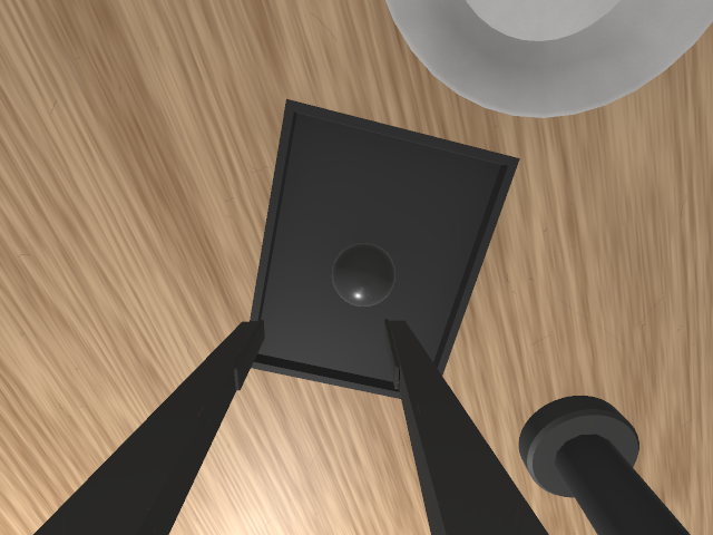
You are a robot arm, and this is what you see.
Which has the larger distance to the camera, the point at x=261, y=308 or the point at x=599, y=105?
The point at x=261, y=308.
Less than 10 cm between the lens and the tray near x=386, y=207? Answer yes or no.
No.
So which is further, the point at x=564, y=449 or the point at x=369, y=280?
The point at x=564, y=449.
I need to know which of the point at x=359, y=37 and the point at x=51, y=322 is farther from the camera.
The point at x=51, y=322.
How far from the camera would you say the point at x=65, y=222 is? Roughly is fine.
26 cm.
